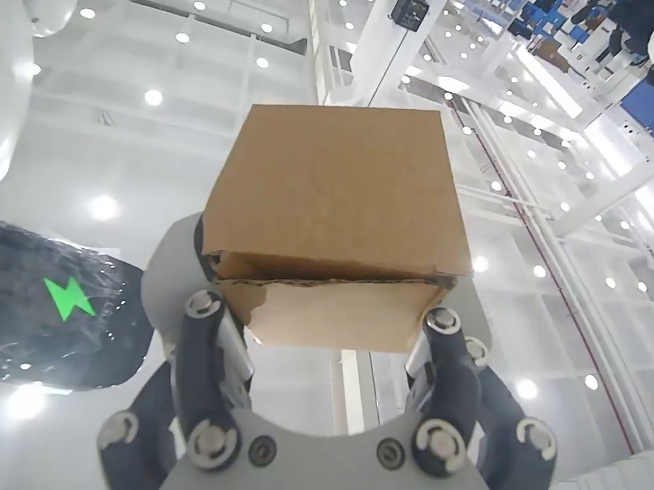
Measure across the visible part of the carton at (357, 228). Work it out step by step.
Actual size ≈ 7.7 cm
Opposite edges: (204, 223), (466, 233)
Size in pixels = √((466 − 204)² + (233 − 223)²) = 262 px
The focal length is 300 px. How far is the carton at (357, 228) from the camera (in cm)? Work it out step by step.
Depth = focal length × actual size ÷ size in pixels = 300 × 7.7 ÷ 262 = 8.8 cm
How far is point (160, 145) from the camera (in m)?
5.28
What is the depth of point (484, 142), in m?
7.51
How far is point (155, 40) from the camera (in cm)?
580.1
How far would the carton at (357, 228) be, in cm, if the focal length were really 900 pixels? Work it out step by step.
Depth = focal length × actual size ÷ size in pixels = 900 × 7.7 ÷ 262 = 26.5 cm
